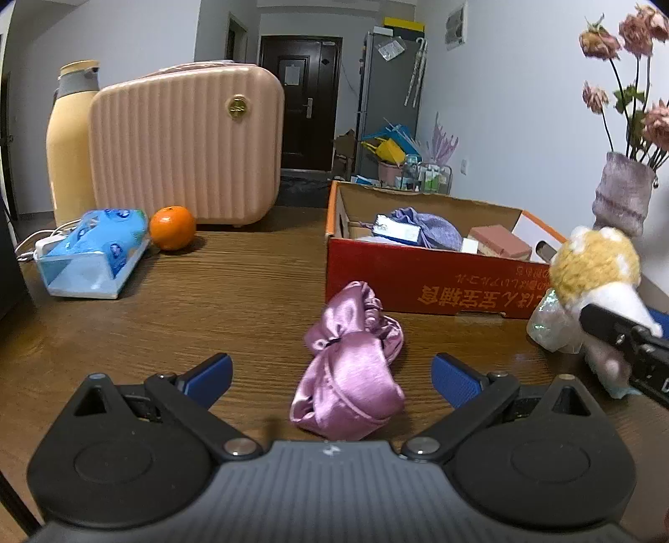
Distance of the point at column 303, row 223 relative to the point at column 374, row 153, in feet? 7.7
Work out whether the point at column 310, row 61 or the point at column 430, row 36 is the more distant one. point at column 310, row 61
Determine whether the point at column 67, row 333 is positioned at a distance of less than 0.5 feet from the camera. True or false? False.
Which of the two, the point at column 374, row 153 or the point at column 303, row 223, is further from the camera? point at column 374, row 153
